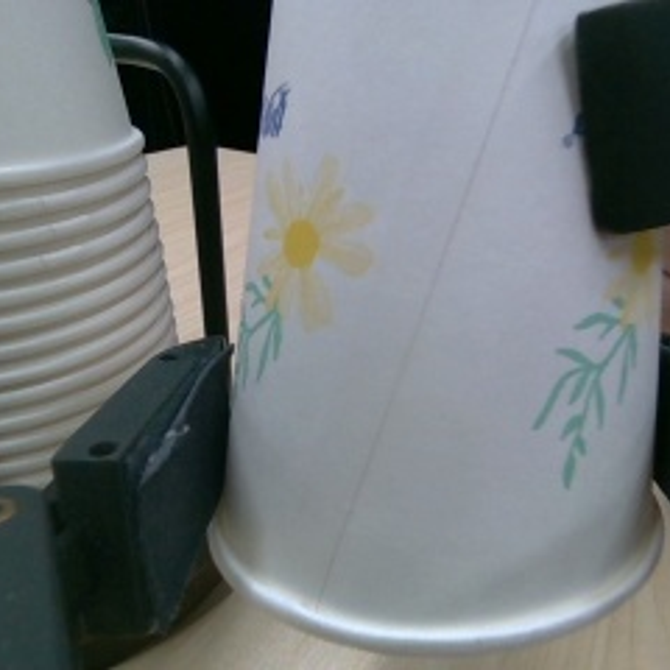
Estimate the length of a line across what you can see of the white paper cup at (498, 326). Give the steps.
Physical size ≈ 5.0 cm
Edge pixels: (241, 326), (657, 326)
Size in pixels = 657 - 241 = 416 px
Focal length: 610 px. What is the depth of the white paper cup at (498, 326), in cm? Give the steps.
Depth = focal length · physical size / size in pixels = 610 · 5.0 / 416 = 7.3 cm
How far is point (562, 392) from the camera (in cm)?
6.5
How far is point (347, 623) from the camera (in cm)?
7.1
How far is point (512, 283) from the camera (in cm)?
6.1
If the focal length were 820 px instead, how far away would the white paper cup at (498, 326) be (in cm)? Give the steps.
Depth = focal length · physical size / size in pixels = 820 · 5.0 / 416 = 9.9 cm
